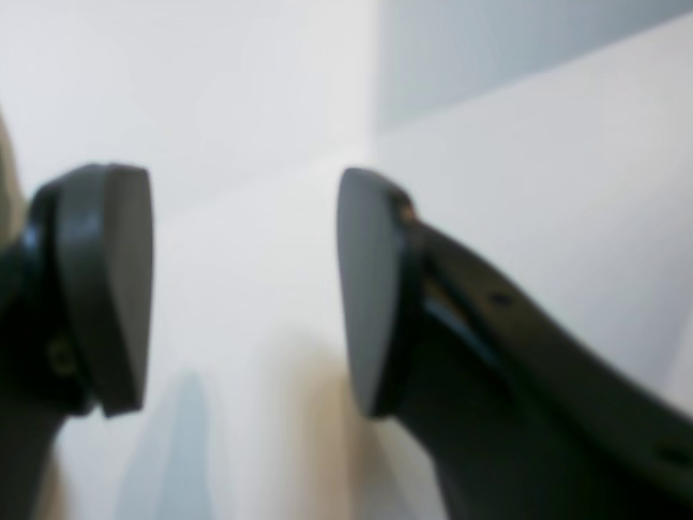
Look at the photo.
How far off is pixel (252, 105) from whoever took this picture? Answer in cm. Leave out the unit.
18.2
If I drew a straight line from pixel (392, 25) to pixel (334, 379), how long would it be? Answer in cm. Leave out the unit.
11.7
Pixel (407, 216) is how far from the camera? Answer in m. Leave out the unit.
0.090
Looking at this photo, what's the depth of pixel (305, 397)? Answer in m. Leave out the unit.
0.174
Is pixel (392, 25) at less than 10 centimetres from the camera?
no
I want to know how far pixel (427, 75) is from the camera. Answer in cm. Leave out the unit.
20.1
